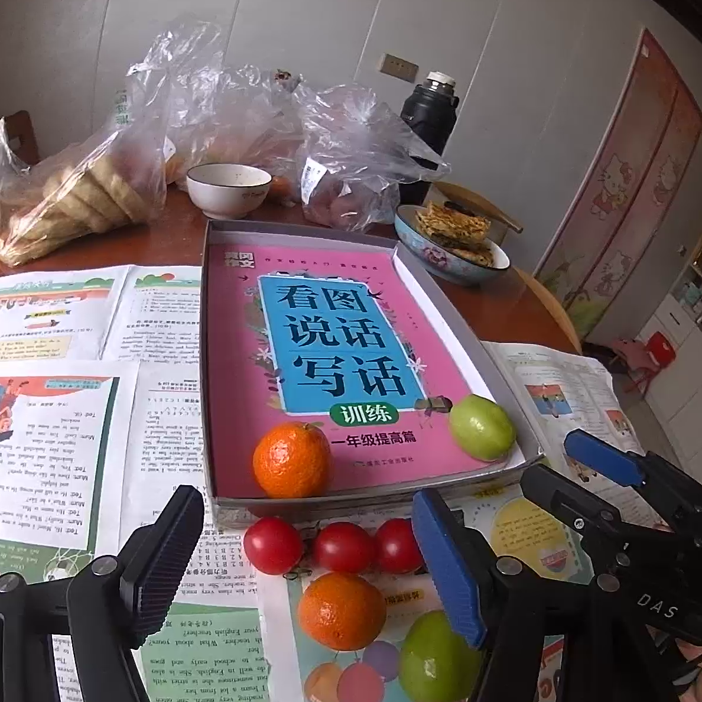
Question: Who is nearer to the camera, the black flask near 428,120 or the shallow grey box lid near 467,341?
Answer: The shallow grey box lid

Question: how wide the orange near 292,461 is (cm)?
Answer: Roughly 3.9 centimeters

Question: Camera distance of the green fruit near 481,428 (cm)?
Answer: Roughly 22.4 centimeters

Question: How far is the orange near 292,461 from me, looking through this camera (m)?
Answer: Roughly 0.170 meters

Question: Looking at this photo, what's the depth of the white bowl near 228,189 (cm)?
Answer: Roughly 37.7 centimeters

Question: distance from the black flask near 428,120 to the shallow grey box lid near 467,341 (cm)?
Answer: Roughly 48.1 centimeters

